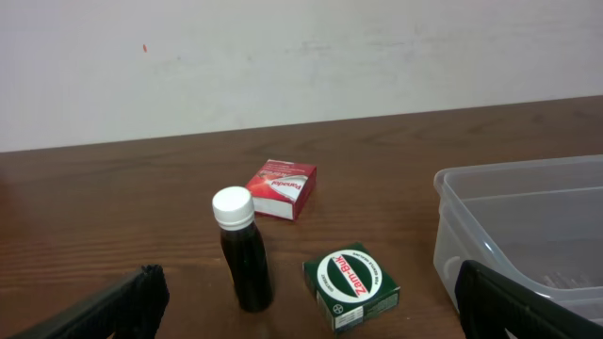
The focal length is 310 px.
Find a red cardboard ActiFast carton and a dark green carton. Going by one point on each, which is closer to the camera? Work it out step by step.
Red cardboard ActiFast carton: pixel (281, 184), depth ≈ 37.7 cm
Dark green carton: pixel (354, 290), depth ≈ 25.0 cm
Depths: 25.0 < 37.7
Closer: dark green carton
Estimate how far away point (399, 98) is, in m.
0.600
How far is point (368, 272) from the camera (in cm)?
26.3
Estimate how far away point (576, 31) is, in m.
0.555
